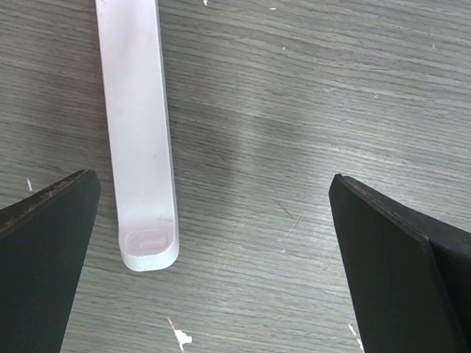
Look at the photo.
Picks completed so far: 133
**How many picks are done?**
133 picks

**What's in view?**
A long pale object lies on a grey wood-grain surface, with two dark gripper fingers at the photo's edges.

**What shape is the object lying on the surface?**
A long, narrow strip with rounded corners

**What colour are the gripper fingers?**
They are black.

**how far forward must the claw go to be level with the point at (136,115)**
5.3 centimetres

